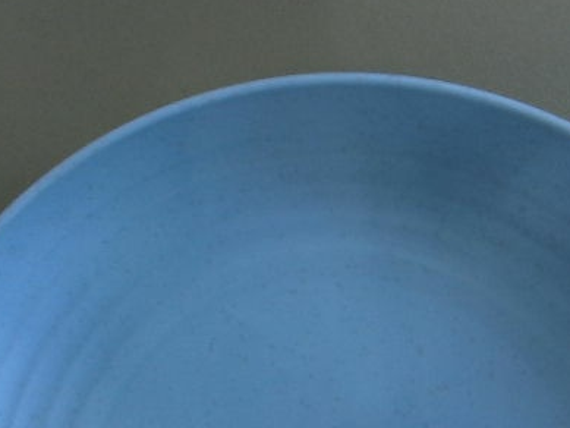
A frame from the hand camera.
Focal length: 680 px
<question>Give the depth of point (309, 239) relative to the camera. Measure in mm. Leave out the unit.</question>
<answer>179</answer>
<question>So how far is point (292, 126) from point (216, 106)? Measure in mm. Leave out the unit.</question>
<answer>19</answer>
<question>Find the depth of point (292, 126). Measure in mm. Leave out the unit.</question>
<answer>165</answer>
